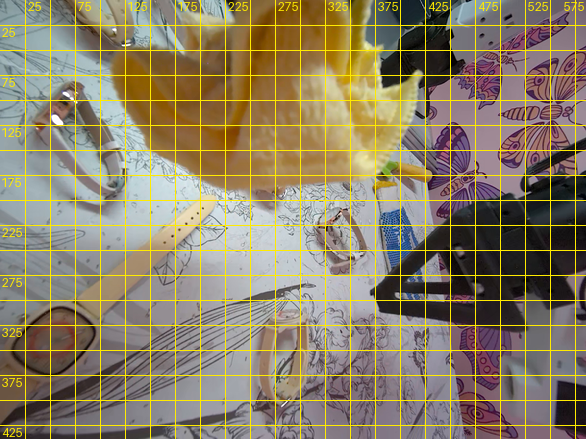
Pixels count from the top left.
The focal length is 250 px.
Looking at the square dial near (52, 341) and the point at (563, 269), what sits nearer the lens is the square dial near (52, 341).
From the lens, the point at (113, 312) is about 15.3 centimeters away.
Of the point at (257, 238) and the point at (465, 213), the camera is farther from the point at (257, 238).
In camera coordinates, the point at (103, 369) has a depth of 14.4 centimeters.
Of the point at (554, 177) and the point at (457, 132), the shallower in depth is the point at (554, 177).
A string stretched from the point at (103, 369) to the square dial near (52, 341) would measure 3.1 centimeters.
